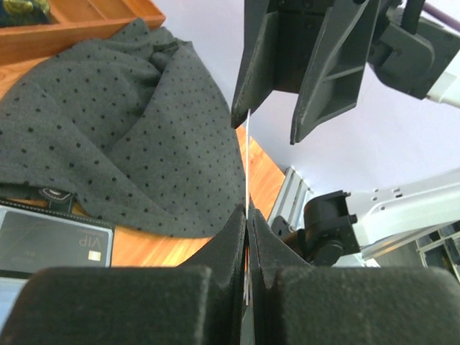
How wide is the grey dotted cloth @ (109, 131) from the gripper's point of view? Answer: 31.7 centimetres.
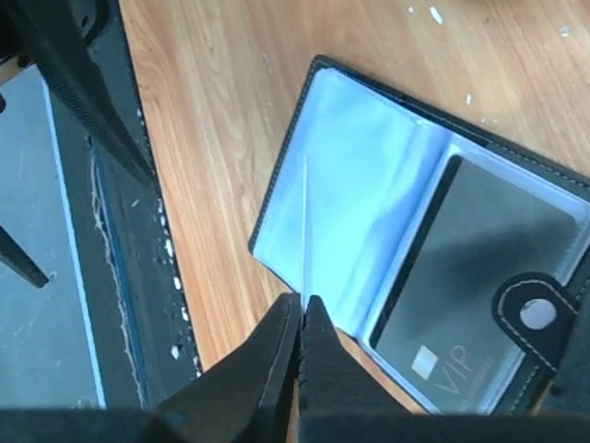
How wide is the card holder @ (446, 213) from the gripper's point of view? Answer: 10.0 centimetres.
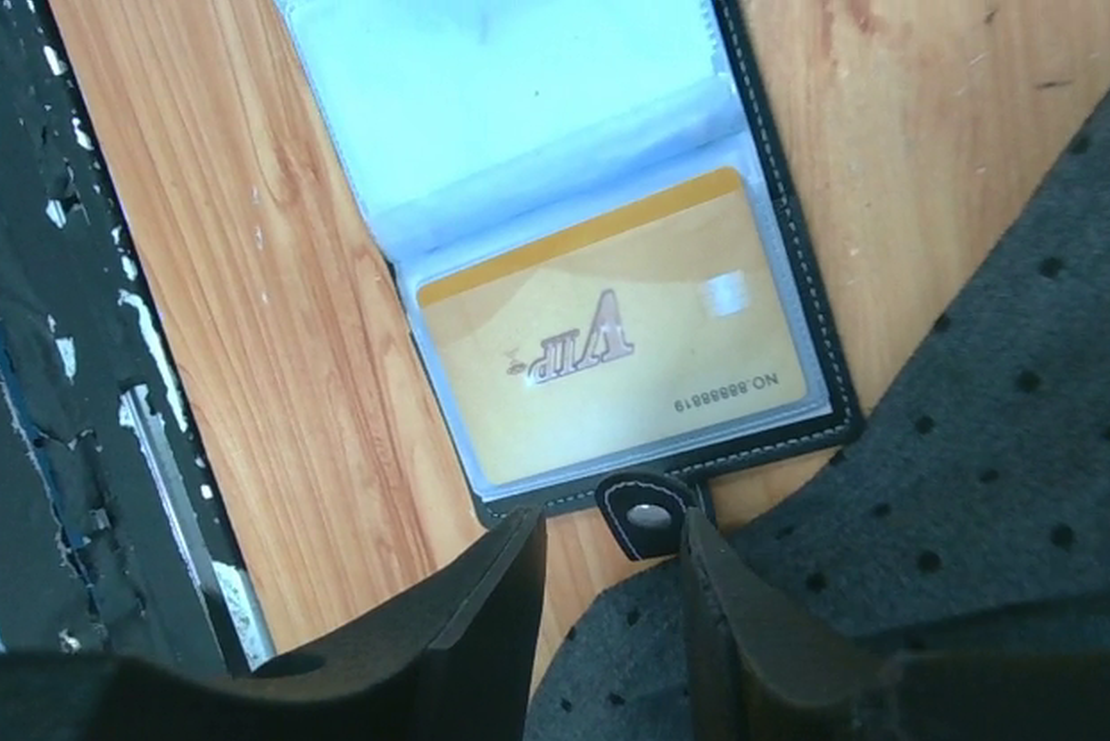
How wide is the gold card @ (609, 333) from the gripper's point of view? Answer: 5.3 centimetres.
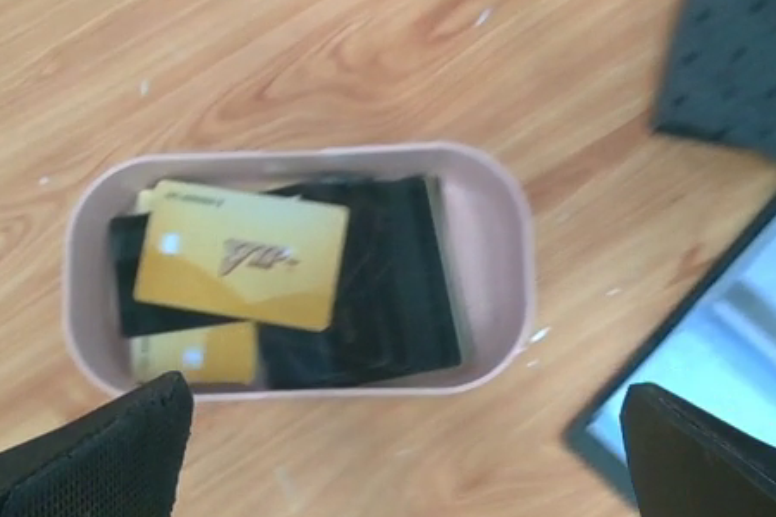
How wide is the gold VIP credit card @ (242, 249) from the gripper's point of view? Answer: 5.4 centimetres.
